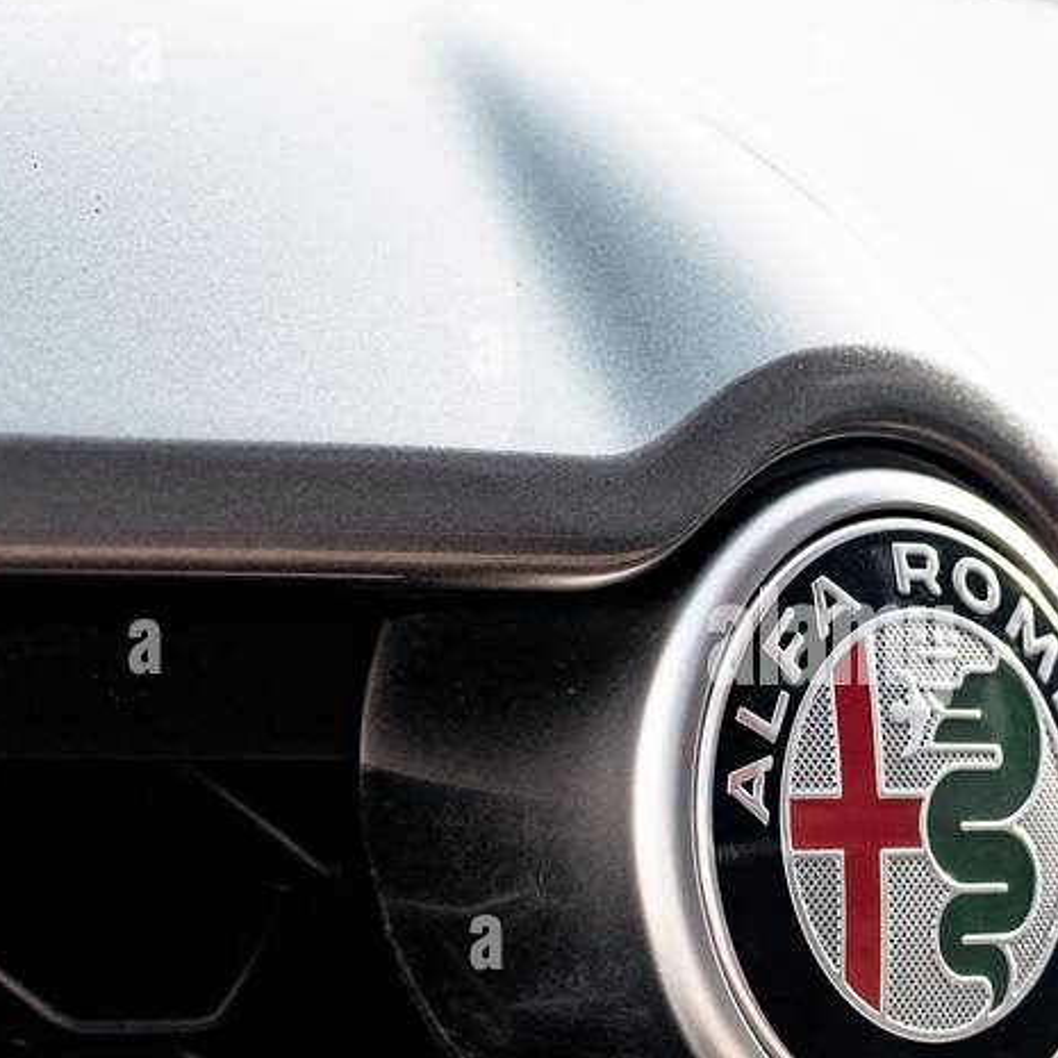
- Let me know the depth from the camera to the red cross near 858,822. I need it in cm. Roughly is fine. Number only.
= 49
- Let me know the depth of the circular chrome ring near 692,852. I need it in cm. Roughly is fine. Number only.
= 48
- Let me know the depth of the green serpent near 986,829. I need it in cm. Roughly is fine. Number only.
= 50
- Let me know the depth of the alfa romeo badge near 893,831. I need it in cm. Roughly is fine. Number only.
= 49
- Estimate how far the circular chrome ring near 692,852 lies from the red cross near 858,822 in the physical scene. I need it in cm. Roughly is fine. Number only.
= 2
